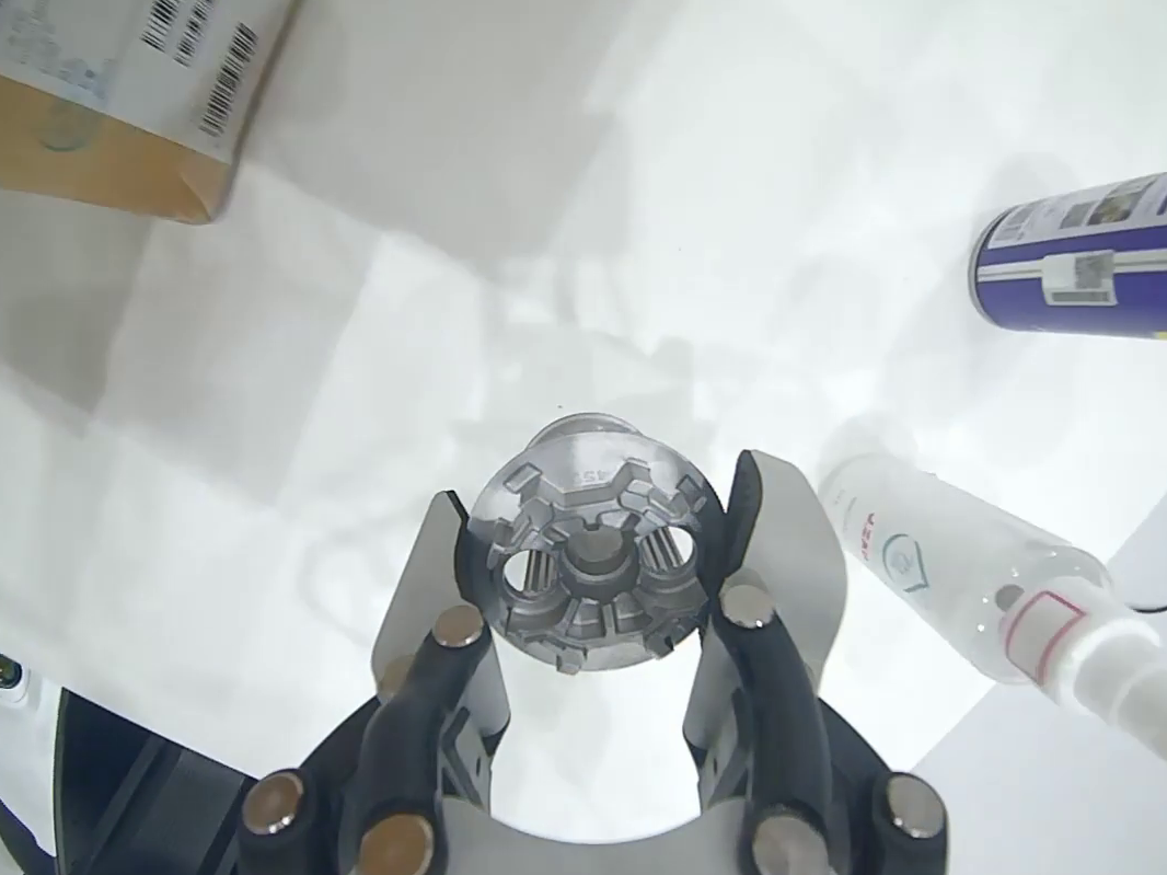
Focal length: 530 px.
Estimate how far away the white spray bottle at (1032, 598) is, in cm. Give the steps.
Physical size ≈ 3.8 cm
Edge pixels: (991, 678), (1063, 540)
Apparent size = sqrt((1063 - 991)^2 + (678 - 540)^2) = 156 px
Depth = focal length * physical size / apparent size = 530 * 3.8 / 156 = 12.9 cm
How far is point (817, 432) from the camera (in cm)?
19.9
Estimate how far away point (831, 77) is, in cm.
16.3
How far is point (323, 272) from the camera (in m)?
0.18
